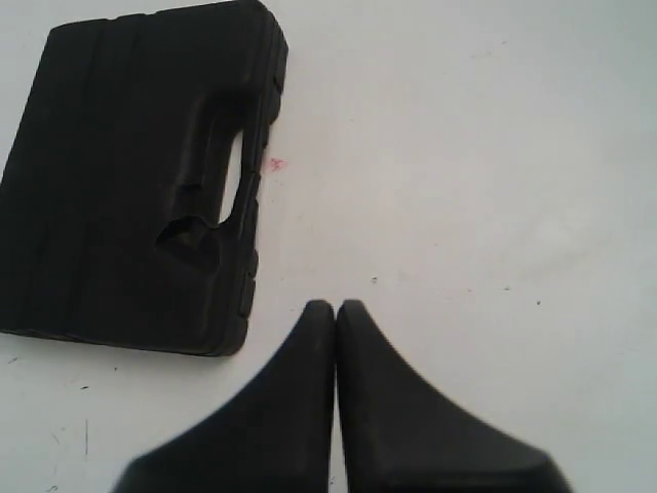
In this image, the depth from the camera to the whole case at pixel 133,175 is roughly 0.372 metres.
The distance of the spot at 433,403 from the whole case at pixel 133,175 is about 0.343 metres.
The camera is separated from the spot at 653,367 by 0.297 metres.
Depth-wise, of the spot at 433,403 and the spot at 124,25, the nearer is the spot at 433,403.
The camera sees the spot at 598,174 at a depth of 0.339 metres.
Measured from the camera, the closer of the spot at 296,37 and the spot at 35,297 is the spot at 35,297.
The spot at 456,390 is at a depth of 0.321 metres.
